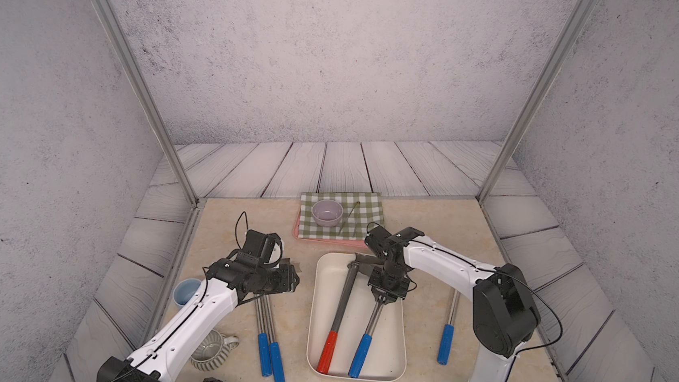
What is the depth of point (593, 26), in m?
0.756
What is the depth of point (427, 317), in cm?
91.3
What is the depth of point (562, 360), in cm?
86.8
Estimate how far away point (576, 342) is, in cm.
82.2
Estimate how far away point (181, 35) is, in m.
0.825
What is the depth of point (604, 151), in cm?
72.9
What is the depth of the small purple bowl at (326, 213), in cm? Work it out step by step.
True size ≈ 11.0 cm
Edge pixels: (312, 213), (341, 213)
Size in pixels = 341 - 312 = 29 px
Focal length ≈ 300 px
Distance = focal length · true size / size in pixels = 300 · 11.0 / 29 = 113.8 cm
